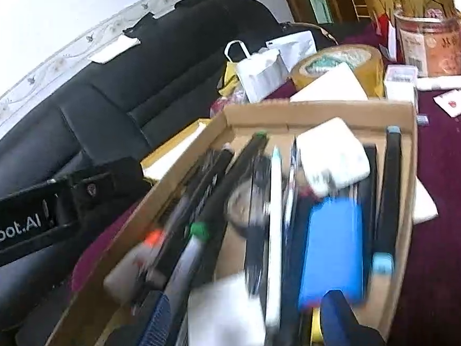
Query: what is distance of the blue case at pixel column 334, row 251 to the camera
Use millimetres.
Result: 174 mm
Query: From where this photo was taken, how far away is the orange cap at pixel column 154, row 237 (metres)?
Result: 0.261 m
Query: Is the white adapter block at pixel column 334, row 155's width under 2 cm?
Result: No
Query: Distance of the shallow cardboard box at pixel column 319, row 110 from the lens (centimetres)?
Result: 29.0 cm
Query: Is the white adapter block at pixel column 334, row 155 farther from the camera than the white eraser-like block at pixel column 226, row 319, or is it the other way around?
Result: The white adapter block
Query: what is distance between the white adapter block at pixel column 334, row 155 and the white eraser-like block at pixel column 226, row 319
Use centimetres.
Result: 13.3 cm
